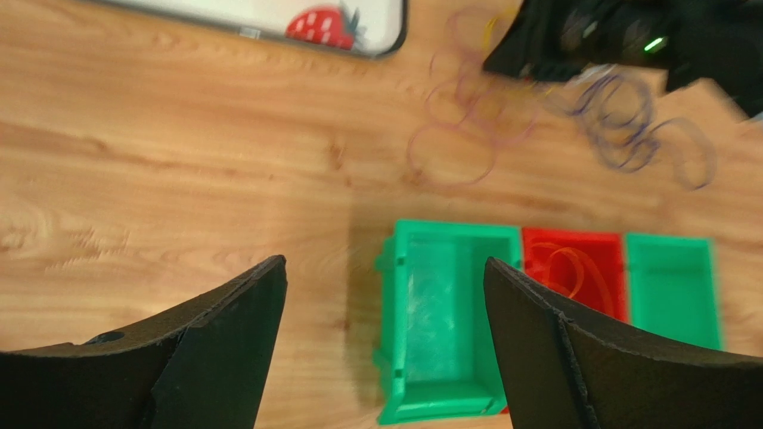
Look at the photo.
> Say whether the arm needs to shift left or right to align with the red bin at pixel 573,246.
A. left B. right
B. right
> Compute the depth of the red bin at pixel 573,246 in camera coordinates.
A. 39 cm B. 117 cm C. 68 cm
A. 39 cm
